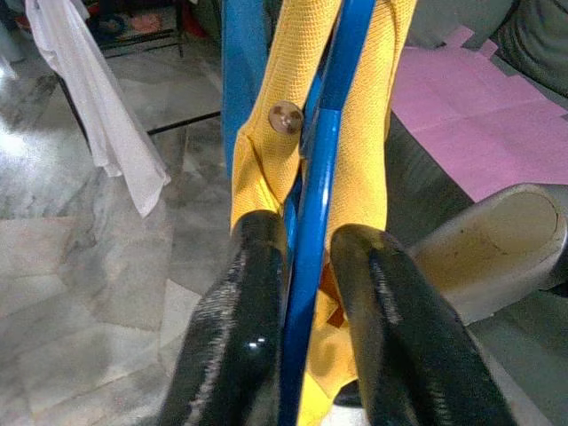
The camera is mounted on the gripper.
Range to the small brown button (mm)? Number only. -> 112
Depth to the surface at (62, 41), please. Give it in mm. Number only. -> 711
